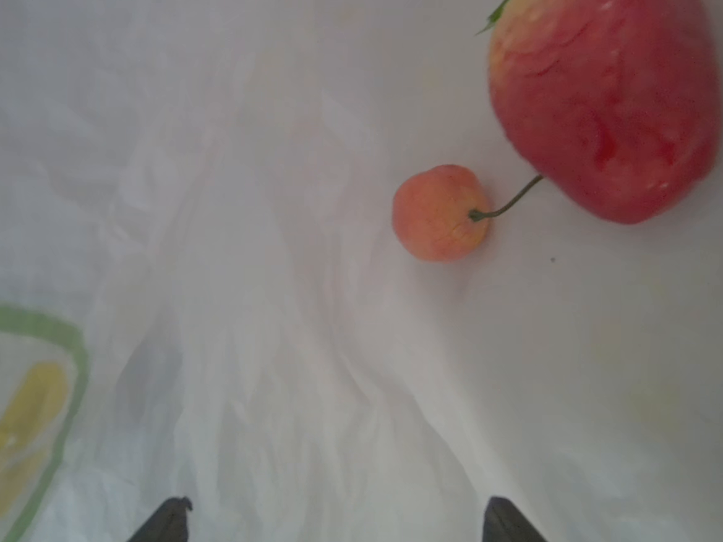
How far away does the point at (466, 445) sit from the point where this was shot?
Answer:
18.1cm
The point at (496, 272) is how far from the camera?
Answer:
16.9cm
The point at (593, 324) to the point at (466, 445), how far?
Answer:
7.1cm
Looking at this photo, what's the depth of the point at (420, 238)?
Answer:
17.6cm
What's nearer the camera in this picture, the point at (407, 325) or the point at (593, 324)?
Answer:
the point at (593, 324)
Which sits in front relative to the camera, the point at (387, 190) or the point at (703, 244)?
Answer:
the point at (703, 244)
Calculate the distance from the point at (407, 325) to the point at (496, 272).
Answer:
5.4cm
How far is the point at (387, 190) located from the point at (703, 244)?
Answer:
12.6cm
